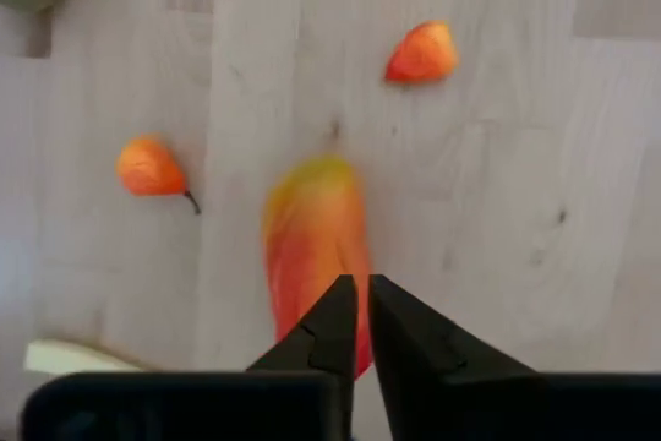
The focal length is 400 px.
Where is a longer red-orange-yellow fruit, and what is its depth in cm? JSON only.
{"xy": [315, 212], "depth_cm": 18.1}
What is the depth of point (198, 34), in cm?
21.8
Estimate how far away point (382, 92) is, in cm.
21.3
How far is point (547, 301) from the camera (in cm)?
22.1
